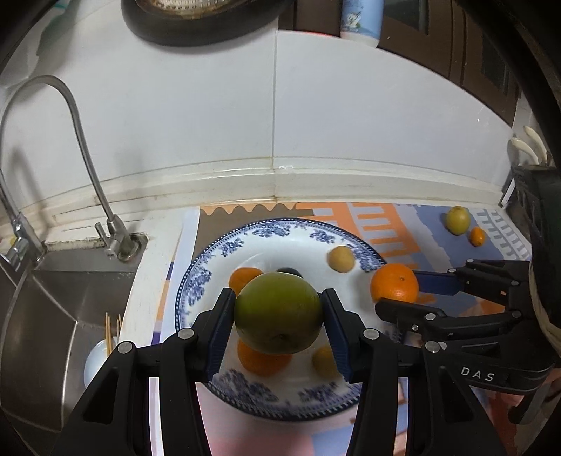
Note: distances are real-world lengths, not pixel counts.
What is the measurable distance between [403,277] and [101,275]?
0.353m

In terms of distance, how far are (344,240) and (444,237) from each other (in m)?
0.196

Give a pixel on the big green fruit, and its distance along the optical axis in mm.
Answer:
[277, 313], 99 mm

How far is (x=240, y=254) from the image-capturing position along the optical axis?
23.1 centimetres

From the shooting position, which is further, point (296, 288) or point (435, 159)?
point (435, 159)

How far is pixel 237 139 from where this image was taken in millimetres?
269

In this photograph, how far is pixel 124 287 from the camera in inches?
8.22

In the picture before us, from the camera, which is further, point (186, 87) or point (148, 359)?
point (186, 87)

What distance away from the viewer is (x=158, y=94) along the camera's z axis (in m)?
0.200

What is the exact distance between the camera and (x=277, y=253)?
0.780ft

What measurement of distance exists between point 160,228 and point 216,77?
215 millimetres

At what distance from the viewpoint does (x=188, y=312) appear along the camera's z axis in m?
0.173

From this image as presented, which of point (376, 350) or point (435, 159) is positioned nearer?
point (376, 350)

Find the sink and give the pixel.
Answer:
(52, 305)

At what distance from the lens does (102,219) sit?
283 millimetres

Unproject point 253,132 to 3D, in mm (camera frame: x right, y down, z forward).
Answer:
(-33, -143, 264)

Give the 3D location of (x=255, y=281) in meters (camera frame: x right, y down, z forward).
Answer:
(-0.012, 0.023, 0.114)

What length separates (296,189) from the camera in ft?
1.051

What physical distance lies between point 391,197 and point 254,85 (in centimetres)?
28.4
